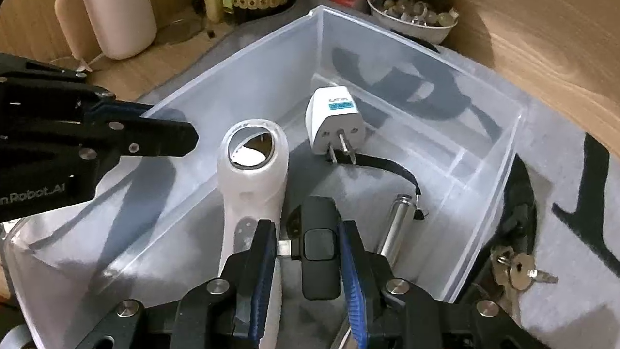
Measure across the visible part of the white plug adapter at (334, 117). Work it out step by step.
True size ≈ 4.2 cm
Opposite edges: (333, 86), (336, 149)
Size in pixels = √((336 - 333)² + (149 - 86)²) = 63 px
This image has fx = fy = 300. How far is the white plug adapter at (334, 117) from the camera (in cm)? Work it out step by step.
Depth = focal length · true size / size in pixels = 300 · 4.2 / 63 = 20.0 cm
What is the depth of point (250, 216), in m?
0.157
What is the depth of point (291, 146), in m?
0.220
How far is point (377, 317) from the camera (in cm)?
6.8
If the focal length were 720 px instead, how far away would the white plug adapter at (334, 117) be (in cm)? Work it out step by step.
Depth = focal length · true size / size in pixels = 720 · 4.2 / 63 = 48.0 cm
